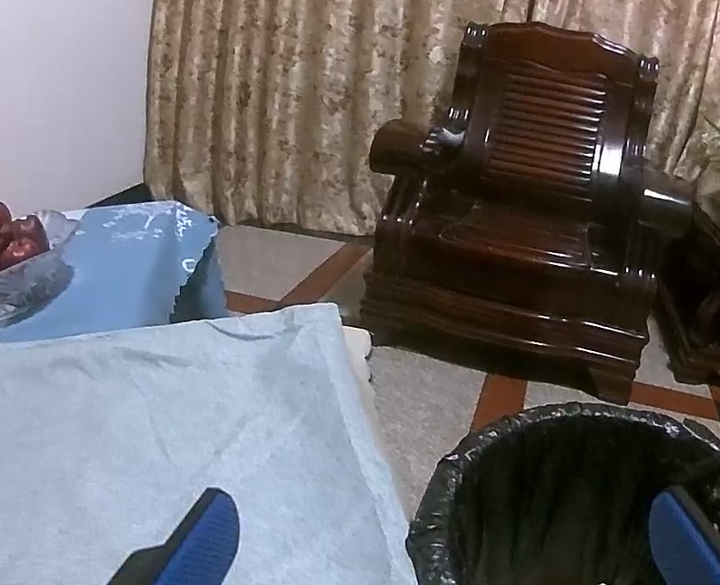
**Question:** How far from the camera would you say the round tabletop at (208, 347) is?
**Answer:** This photo doesn't show any round tabletop.

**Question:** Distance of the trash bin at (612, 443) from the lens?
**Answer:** 45.7 centimetres

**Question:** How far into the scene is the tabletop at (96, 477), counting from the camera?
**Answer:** 40.4 centimetres

